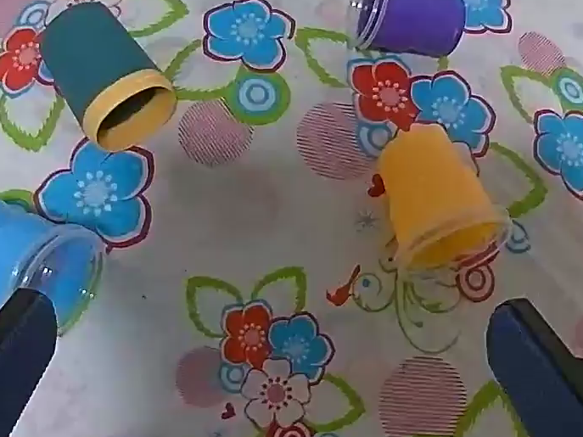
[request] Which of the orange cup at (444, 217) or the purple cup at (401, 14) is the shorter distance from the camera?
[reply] The orange cup, I think.
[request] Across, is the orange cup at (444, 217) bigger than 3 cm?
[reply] Yes
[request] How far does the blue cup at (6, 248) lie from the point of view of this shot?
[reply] It's about 26.0 cm away.
